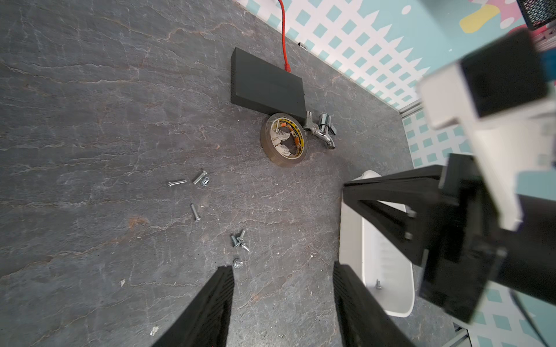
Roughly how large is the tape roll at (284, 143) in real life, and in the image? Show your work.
Real size ≈ 9.7 cm
Edges: (265, 122), (302, 159)
Size in pixels = √((302 − 265)² + (159 − 122)²) = 52 px
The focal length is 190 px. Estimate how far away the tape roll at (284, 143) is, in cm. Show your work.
Distance = focal length × real size / size in pixels = 190 × 9.7 / 52 = 35.4 cm
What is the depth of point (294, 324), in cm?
29.2
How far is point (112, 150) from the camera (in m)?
0.232
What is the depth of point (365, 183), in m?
0.160
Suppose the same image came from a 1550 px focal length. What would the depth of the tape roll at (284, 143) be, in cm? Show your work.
Distance = focal length × real size / size in pixels = 1550 × 9.7 / 52 = 289.1 cm
